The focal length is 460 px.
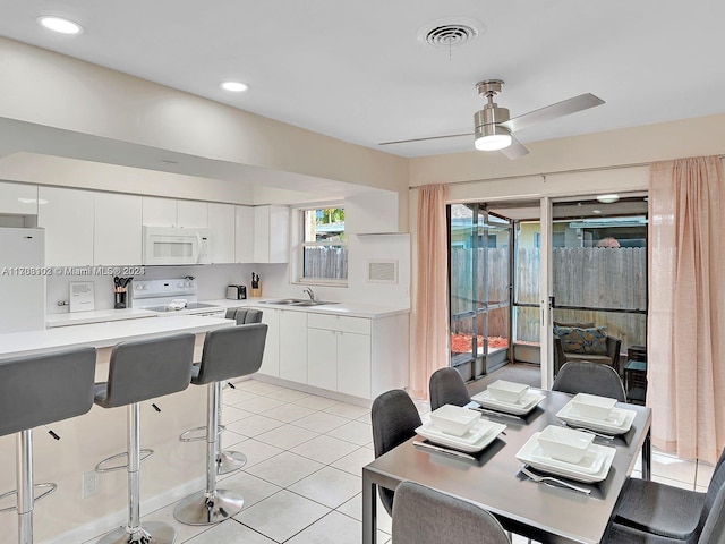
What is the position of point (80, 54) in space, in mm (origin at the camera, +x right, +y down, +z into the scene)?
(-1445, -1113, 2371)

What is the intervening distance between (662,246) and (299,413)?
351cm

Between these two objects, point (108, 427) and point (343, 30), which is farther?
point (108, 427)

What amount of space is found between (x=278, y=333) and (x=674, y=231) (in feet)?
13.1

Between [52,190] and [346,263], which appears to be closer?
[52,190]

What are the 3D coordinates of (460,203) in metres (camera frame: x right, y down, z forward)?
(1.01, -0.70, 4.75)

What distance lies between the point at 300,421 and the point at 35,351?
8.64 ft

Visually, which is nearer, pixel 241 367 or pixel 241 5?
pixel 241 5

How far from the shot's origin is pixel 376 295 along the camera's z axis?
5.27m

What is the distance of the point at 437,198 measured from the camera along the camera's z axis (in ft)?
15.4

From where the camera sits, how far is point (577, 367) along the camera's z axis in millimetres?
2836

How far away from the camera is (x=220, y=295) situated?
19.9ft

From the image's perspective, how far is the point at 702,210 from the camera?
11.1ft

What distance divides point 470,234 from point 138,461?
3.73 metres

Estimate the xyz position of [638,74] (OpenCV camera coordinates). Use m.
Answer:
(1.57, -1.13, 2.63)

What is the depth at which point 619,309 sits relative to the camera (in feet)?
13.1

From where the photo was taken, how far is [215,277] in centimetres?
601

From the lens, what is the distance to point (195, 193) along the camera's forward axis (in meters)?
5.39

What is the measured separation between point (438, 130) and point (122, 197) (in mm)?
3238

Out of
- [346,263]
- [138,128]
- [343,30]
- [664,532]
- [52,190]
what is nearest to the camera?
[664,532]

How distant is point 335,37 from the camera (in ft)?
7.24

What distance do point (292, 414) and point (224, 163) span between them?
2.57 meters

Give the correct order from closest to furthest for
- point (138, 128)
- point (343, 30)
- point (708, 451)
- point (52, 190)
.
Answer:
point (343, 30), point (138, 128), point (708, 451), point (52, 190)
